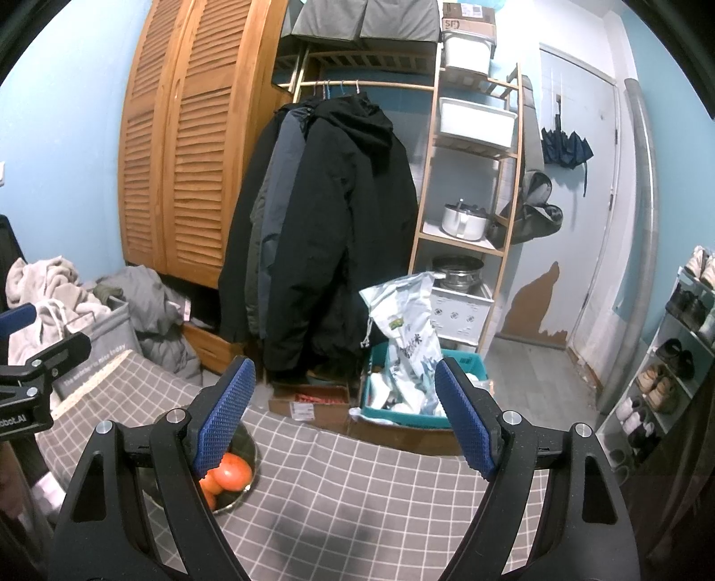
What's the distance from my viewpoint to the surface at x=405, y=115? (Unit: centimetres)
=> 93.6cm
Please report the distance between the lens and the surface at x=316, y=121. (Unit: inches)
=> 24.1in
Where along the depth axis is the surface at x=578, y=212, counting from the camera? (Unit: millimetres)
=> 1186mm
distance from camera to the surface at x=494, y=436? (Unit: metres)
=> 0.065m
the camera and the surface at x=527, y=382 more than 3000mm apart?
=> nope
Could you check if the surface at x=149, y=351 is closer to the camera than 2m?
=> yep
